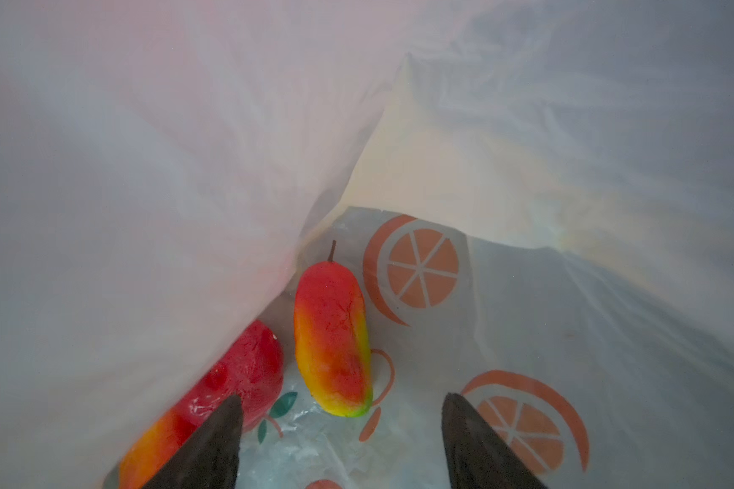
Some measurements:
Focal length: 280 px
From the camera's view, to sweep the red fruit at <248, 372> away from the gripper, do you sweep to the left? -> yes
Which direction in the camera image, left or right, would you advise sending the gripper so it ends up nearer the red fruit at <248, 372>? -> left
